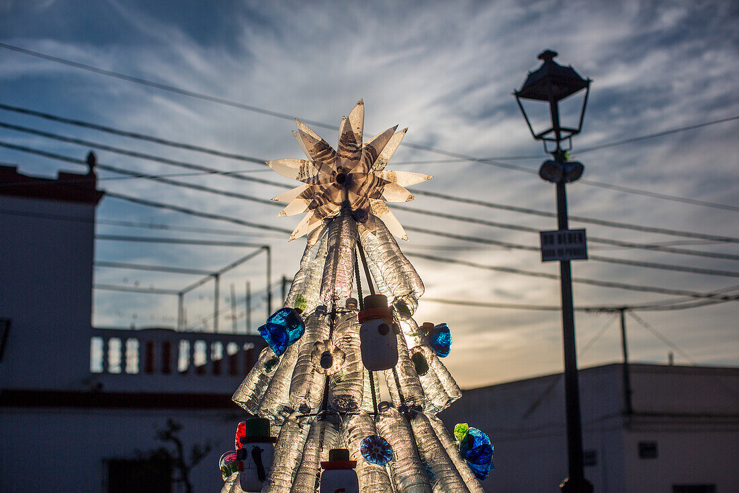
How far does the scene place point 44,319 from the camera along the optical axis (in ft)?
40.0

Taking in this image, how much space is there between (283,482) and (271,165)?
268 cm

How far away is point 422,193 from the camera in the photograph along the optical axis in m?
15.7

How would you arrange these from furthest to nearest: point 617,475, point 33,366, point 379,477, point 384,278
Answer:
point 617,475 → point 33,366 → point 384,278 → point 379,477

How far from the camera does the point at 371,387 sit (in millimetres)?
5633

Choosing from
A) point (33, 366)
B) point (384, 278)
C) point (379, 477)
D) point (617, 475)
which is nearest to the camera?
point (379, 477)

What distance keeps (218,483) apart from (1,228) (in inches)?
229

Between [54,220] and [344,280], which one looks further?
[54,220]

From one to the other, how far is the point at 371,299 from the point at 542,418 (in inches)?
650

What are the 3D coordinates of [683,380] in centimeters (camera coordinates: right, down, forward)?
(822, 350, 1858)

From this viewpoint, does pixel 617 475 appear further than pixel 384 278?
Yes

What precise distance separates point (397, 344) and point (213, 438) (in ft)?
28.0

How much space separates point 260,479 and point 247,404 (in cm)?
78

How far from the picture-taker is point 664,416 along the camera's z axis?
17.9 meters

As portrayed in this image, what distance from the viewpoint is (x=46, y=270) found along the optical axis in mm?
12375

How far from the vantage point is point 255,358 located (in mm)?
13352

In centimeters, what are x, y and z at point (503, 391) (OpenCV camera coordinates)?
(418, 451, 2214)

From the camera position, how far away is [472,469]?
18.4 feet

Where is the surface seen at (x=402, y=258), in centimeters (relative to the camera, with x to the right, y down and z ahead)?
(27, 10, 582)

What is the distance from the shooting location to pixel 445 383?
5789 millimetres

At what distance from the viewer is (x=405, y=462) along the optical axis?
4926 millimetres

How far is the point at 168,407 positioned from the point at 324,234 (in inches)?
303

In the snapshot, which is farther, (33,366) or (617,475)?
(617,475)
